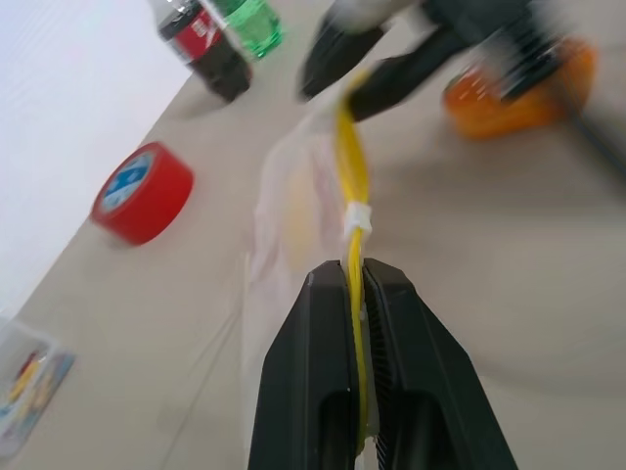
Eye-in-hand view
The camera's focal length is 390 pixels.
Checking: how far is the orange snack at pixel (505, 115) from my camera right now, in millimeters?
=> 205 millimeters or so.
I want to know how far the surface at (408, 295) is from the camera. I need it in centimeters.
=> 7.4 centimeters, roughly.
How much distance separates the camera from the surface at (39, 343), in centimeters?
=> About 35.1 centimeters.
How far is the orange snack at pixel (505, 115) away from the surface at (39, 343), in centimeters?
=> Looks like 41.8 centimeters.
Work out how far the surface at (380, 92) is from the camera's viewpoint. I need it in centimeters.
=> Looks like 18.3 centimeters.
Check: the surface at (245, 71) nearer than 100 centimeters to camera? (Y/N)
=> Y
